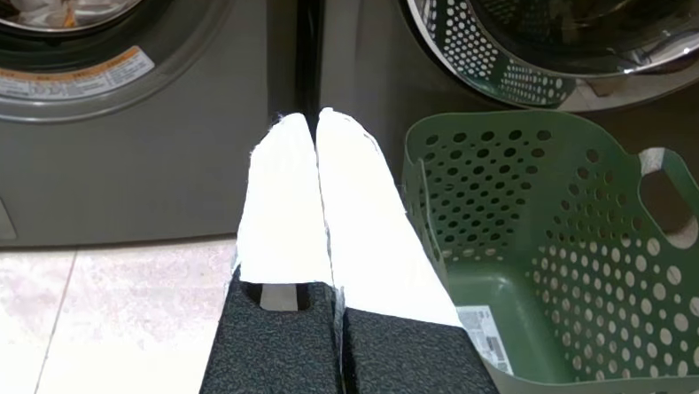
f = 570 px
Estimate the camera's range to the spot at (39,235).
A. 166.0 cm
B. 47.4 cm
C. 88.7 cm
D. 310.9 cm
C
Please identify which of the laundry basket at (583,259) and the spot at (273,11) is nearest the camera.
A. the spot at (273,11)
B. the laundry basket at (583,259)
A
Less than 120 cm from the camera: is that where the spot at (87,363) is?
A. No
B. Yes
B
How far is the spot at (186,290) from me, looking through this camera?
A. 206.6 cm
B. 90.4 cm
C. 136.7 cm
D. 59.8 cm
B
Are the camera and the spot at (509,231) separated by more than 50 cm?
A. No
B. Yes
B
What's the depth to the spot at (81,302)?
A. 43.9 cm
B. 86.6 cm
B
